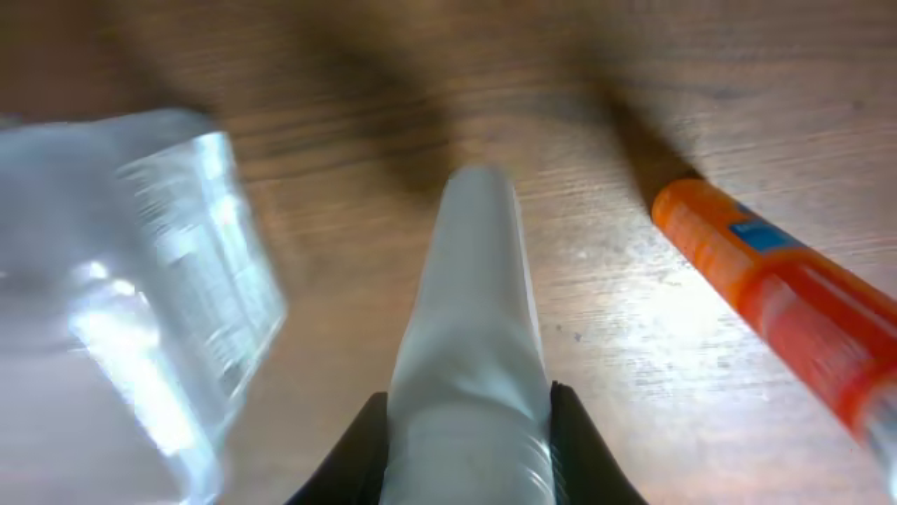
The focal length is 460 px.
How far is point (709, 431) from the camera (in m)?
0.25
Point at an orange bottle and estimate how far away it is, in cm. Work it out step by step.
Position in the image: (823, 317)
Edges: (770, 345), (849, 274)
Apparent size = √((849 − 770)² + (345 − 274)²) = 106 px
Real size ≈ 2.6 cm
Distance = focal length × real size / apparent size = 460 × 2.6 / 106 = 11.3 cm
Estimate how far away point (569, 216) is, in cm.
20.4
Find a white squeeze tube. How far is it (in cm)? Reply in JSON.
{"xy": [468, 408], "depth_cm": 7.8}
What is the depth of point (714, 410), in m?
0.25
